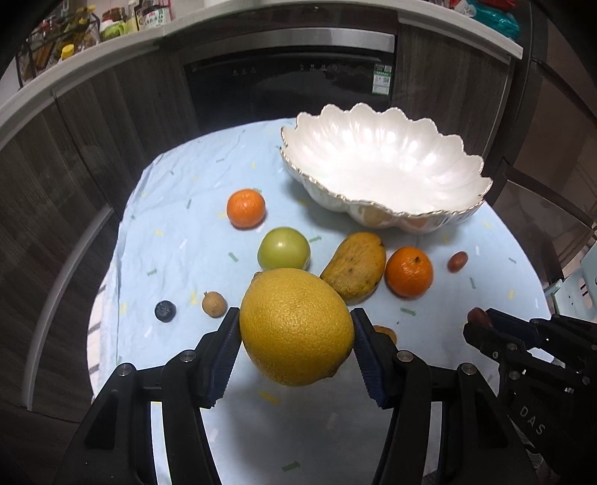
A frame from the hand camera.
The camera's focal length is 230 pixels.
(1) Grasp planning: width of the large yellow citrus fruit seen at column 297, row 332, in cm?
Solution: 5.2 cm.
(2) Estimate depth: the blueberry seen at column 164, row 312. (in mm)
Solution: 191 mm.
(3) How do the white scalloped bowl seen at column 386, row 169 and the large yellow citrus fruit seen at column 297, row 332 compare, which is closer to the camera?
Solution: The large yellow citrus fruit.
